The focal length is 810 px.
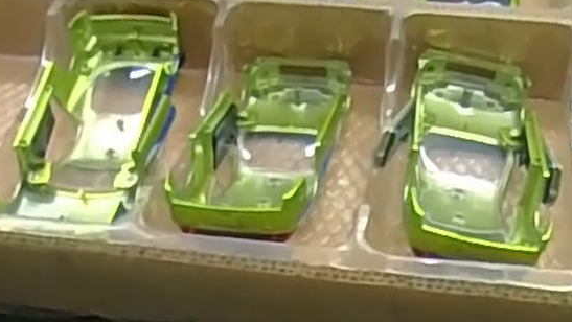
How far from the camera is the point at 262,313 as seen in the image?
0.292 meters

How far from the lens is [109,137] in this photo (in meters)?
0.382

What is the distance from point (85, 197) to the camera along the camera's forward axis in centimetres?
35.0

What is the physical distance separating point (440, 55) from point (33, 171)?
18.9cm

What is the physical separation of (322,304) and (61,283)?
97mm

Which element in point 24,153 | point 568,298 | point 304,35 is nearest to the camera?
point 568,298

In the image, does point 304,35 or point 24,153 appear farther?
point 304,35

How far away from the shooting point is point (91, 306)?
0.312 meters

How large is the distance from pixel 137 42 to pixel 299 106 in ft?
0.285

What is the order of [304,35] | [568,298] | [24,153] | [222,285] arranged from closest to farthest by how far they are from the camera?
1. [568,298]
2. [222,285]
3. [24,153]
4. [304,35]

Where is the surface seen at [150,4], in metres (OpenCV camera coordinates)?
(-0.066, -0.076, 0.401)

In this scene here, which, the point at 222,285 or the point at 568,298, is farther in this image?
the point at 222,285

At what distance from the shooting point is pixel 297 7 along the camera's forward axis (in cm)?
38.5

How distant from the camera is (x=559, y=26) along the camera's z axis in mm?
357

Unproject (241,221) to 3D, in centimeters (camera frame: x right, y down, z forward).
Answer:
(-1.6, 2.1, 29.2)

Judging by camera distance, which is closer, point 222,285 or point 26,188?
point 222,285

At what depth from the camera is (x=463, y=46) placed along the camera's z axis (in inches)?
14.78

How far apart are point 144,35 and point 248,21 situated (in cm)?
5.4

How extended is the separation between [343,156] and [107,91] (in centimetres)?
11.8

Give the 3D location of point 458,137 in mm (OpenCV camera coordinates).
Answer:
(77, -11, 360)

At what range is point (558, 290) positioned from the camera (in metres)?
0.260

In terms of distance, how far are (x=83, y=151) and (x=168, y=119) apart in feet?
0.140

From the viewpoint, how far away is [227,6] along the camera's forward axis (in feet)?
1.251
